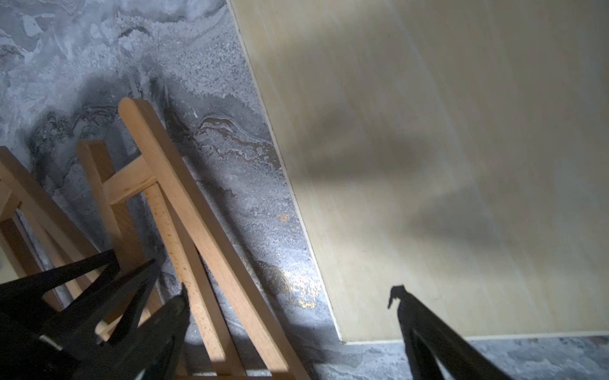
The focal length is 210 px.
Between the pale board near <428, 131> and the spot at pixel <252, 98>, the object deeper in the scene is the spot at pixel <252, 98>.
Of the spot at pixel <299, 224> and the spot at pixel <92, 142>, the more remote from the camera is the spot at pixel <92, 142>.
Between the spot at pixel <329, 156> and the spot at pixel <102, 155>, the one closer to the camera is the spot at pixel <329, 156>.
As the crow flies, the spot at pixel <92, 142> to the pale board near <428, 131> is 27.7 cm.
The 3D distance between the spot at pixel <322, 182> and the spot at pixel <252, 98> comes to 7.6 cm.
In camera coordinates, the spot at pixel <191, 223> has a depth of 15.4 cm.
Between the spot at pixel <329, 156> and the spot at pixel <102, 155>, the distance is 21.3 cm.
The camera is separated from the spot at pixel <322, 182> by 14.6 cm.
